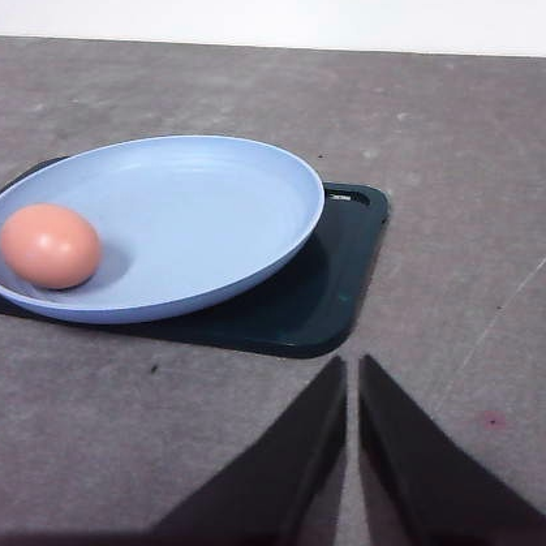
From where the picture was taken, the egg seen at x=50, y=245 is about 298 millimeters away.
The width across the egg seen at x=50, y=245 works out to 52 millimeters.
